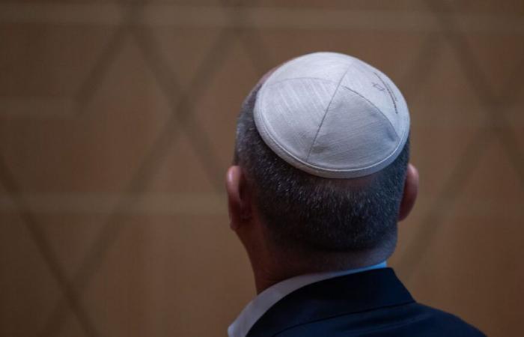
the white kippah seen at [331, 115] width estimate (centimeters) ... 14.6
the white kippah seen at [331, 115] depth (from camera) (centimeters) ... 91.8
